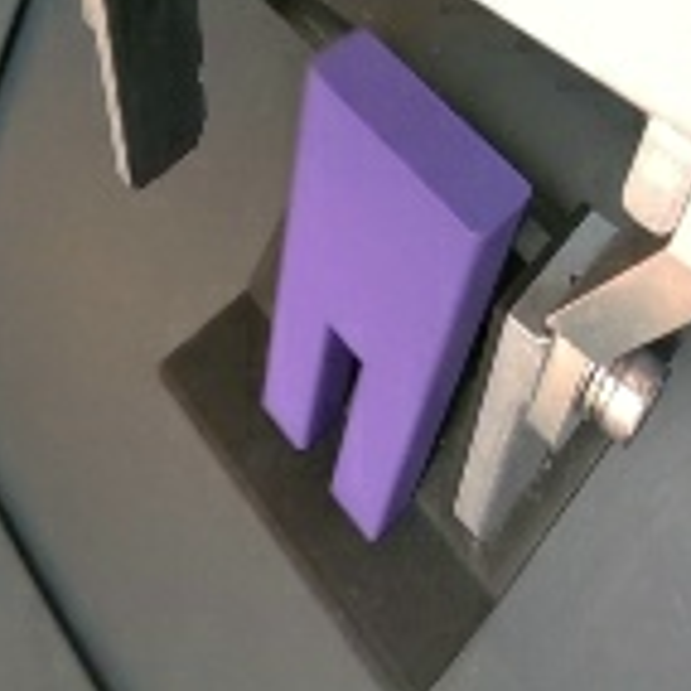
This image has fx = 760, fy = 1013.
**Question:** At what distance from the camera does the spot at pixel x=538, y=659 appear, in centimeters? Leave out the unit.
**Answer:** 23.6

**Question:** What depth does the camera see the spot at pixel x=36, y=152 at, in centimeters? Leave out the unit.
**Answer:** 33.3

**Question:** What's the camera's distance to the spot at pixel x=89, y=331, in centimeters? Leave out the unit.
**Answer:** 32.0

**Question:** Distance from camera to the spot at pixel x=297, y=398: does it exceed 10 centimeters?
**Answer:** yes

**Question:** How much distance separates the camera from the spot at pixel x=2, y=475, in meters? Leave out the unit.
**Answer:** 0.348

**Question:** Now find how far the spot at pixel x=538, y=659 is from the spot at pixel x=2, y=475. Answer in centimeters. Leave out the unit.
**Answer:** 25.4

